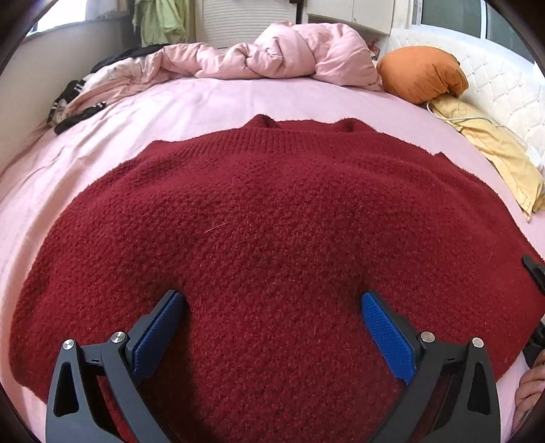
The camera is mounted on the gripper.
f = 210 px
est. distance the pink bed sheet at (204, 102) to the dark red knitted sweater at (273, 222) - 38 cm
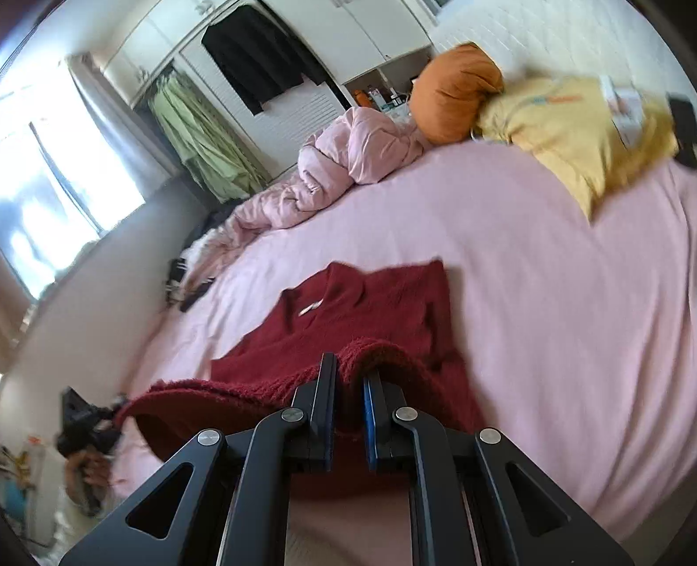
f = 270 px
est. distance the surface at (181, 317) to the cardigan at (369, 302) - 102 cm
